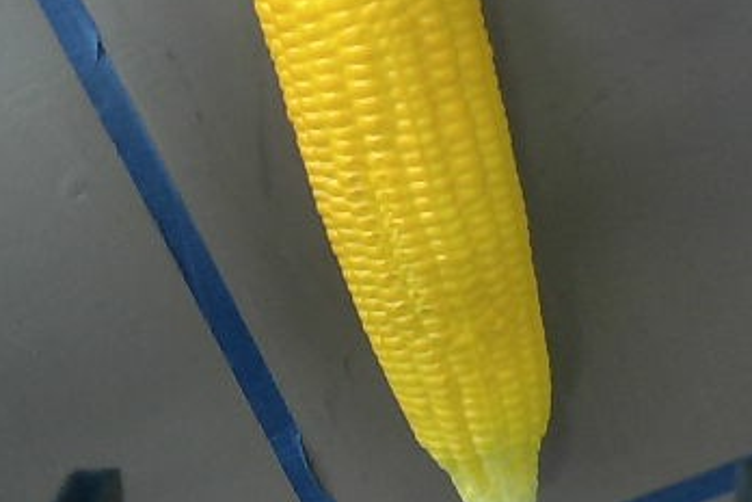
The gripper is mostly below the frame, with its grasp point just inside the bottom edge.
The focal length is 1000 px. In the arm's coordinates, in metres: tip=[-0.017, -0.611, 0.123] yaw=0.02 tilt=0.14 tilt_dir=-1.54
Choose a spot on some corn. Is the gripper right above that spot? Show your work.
Corn: at (368, 7)
Going straight down, the gripper lands at: (394, 287)
Offset right in the image ≈ -0.006 m
Offset up in the image ≈ 0.067 m
Image right, in the arm's axes = (cos(yaw), sin(yaw)) = (cos(0.02), sin(0.02)) = (1.000, 0.020)
Image up, in the arm's axes = (-sin(yaw), cos(yaw)) = (-0.020, 1.000)
Move = offset right × image right + offset up × image up = -0.006 × (1.000, 0.020) + 0.067 × (-0.020, 1.000) = (-0.007, 0.067) m
Goal = tip + move = (-0.017, -0.611) + (-0.007, 0.067) = (-0.024, -0.544) m
Distance to move = √((-0.007)² + 0.067²) = 0.067 m
Lined up (within 0.02 m)? 0.067 ≥ 0.02, so no
